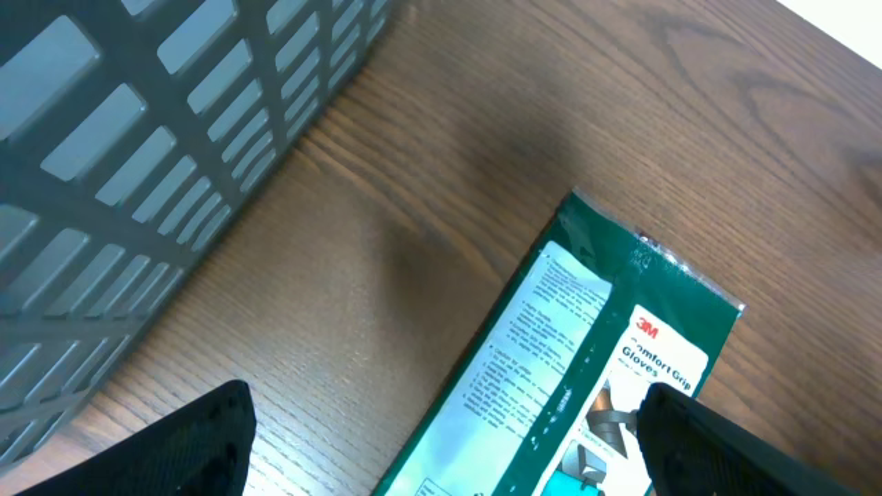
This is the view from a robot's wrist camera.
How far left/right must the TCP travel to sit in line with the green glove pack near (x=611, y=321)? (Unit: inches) right by 4.1
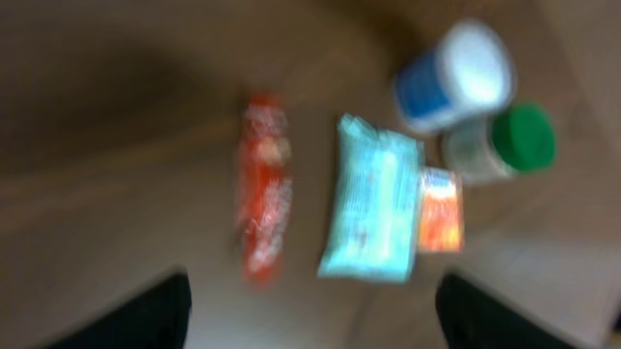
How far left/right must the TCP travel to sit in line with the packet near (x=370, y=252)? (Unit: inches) right by 2.0
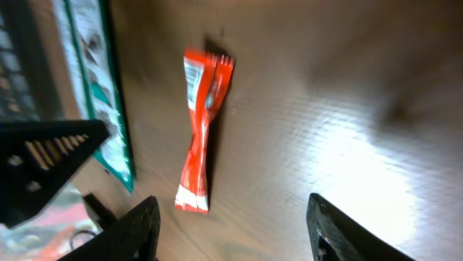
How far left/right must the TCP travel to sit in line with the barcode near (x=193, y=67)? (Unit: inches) left by 0.9
